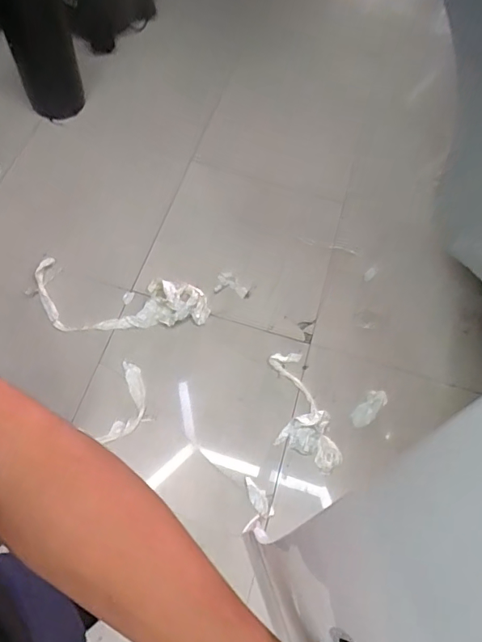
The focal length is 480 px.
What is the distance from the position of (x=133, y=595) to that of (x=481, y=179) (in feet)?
3.832

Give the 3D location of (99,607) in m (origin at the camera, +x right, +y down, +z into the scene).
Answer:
(-0.082, 0.165, 0.276)

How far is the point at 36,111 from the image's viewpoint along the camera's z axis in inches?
74.05

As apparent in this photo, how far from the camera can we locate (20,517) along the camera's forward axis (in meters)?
0.278

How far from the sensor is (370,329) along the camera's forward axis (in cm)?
159.2

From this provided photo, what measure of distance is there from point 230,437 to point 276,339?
0.334 meters

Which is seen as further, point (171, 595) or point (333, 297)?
point (333, 297)

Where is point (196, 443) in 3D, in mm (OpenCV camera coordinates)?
(-133, 363, 1419)

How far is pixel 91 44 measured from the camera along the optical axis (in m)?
2.254

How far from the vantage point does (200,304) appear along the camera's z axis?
1540 millimetres

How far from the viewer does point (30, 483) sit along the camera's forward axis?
10.85 inches

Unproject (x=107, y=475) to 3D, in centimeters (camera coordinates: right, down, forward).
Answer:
(-8.1, 9.3, 29.0)

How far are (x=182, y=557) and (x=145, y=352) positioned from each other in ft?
4.041

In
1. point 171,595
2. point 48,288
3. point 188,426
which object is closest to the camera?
point 171,595

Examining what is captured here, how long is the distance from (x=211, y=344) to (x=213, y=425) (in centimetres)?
24.8

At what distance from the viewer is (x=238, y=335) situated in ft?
4.982

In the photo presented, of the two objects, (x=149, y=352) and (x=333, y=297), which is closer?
(x=149, y=352)

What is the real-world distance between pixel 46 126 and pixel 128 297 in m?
0.861

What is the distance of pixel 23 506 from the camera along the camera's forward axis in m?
0.276

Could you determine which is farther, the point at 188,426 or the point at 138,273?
the point at 138,273

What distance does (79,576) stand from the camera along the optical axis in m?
0.274

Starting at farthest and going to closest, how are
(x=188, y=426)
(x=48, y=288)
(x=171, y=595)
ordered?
(x=48, y=288)
(x=188, y=426)
(x=171, y=595)

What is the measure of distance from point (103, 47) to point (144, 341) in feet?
5.183
